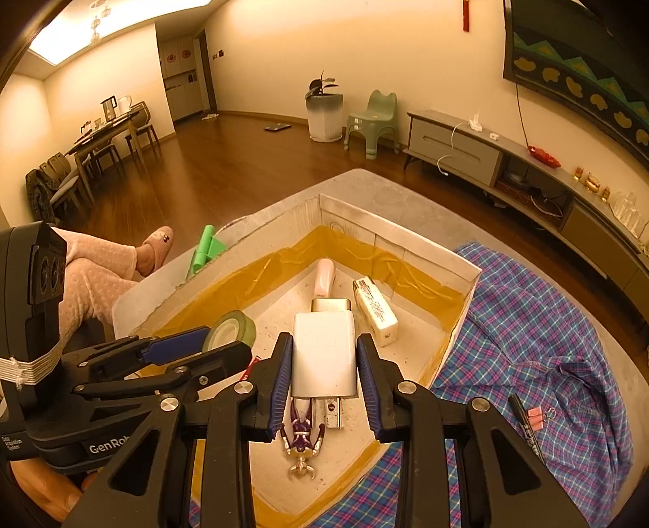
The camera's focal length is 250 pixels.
which is nearer, point (441, 165) or point (180, 127) It looks like point (441, 165) is nearer.
From where this photo was taken, how far away is point (510, 306)? The camera is 0.30 m from point (510, 306).
What's the depth to point (156, 173)? Its depth is about 2.01 m.
